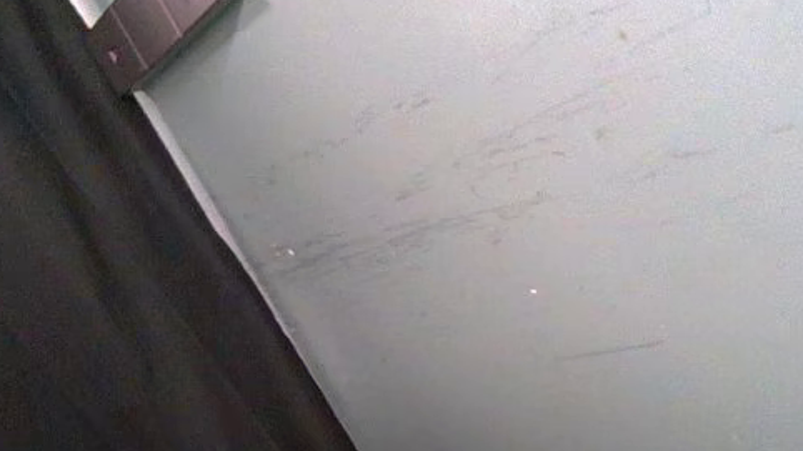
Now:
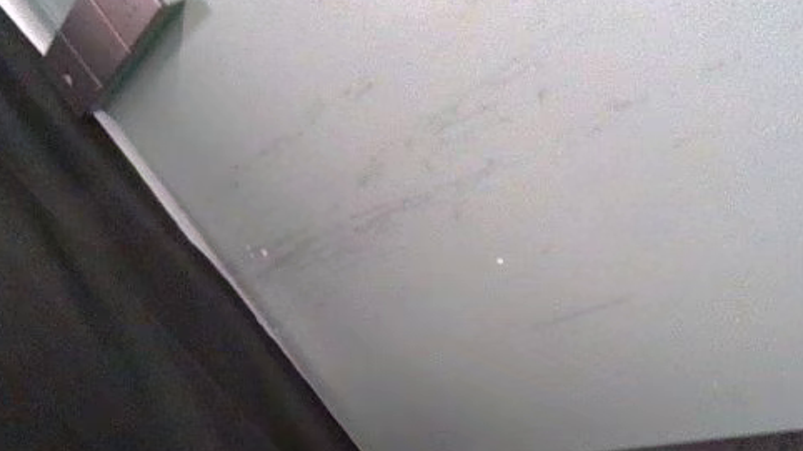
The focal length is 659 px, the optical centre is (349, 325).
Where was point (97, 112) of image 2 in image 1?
[137, 92]
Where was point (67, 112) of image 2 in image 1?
[107, 89]
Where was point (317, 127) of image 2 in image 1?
[364, 135]
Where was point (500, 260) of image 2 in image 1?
[534, 290]
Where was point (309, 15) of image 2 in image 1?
[371, 23]
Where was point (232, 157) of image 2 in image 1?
[271, 154]
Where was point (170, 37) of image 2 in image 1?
[224, 26]
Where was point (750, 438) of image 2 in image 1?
out of view
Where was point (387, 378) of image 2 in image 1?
[399, 392]
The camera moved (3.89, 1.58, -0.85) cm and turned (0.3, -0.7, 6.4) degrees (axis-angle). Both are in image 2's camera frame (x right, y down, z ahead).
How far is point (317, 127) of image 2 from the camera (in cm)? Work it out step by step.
Match in image 1: (364, 135)
Lens distortion: small
Corrected for the turn = (364, 135) rotated by (-0.3, 0.7, -6.4) degrees = (351, 138)
Disparity in x = 351 - 317 = 34 px
Pixels from centre = 351 - 349 = 2 px
Depth = (focal length * move right - pixels from centre * move ahead) / disparity = (659 * 3.89 - 2 * (-0.85)) / 34 = (2563.51 - (-1.7)) / 34 = 2565.21 / 34 = 75.4 cm
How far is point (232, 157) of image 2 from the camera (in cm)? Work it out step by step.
Match in image 1: (271, 154)
Lens distortion: small
Corrected for the turn = (271, 154) rotated by (-0.3, 0.7, -6.4) degrees = (261, 167)
Disparity in x = 261 - 232 = 29 px
Pixels from centre = 261 - 349 = -88 px
Depth = (focal length * move right - pixels from centre * move ahead) / disparity = (659 * 3.89 - (-88) * (-0.85)) / 29 = (2563.51 - 74.8) / 29 = 2488.71 / 29 = 85.8 cm
